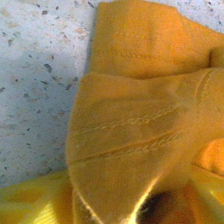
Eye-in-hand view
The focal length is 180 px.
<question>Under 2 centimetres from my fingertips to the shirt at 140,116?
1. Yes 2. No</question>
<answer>2</answer>
